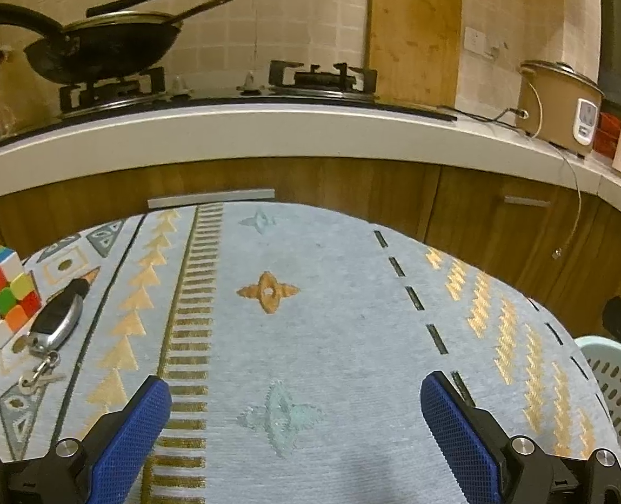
(1) Based on this photo, what's the distance between the counter at <324, 130> and pixel <445, 89>, in mm?
Solution: 789
(2) Please give distance of pixel <532, 323> from pixel <82, 349>. (in mm)
Solution: 331
(3) Tell me the distance between the camera and the counter at <324, 130>. (in mm)
Solution: 339
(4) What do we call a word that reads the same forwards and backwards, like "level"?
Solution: A word that reads the same in both directions is called a palindrome.
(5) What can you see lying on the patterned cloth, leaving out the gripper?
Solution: A puzzle cube and keys
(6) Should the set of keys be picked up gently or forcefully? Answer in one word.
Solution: Gently
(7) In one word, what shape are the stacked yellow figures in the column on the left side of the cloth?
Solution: Triangles
